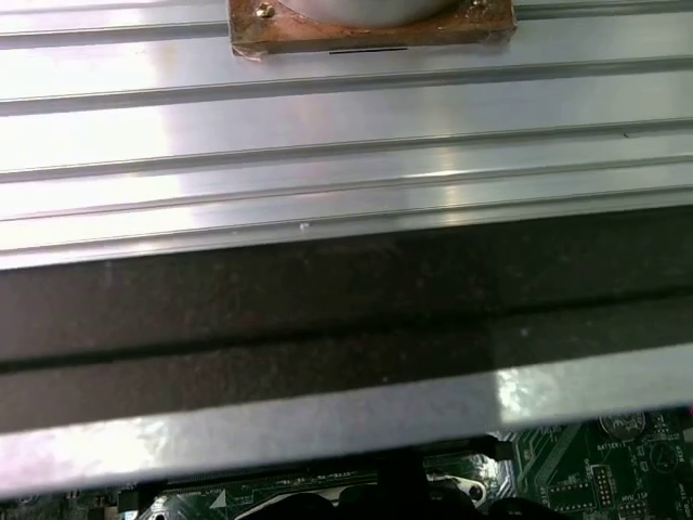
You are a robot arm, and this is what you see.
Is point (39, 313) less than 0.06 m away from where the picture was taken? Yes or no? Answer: Yes.
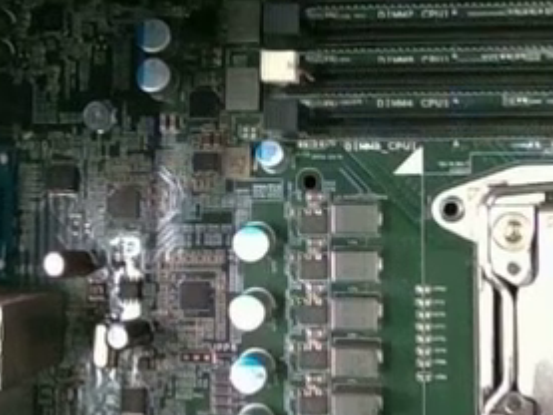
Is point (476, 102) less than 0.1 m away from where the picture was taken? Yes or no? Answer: No.
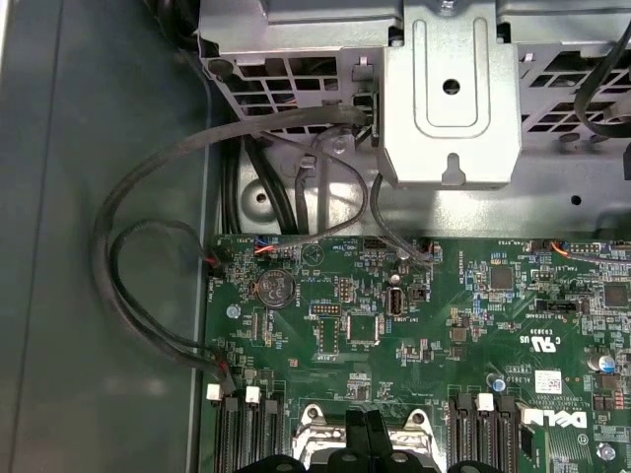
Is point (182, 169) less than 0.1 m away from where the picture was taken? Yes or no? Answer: No.
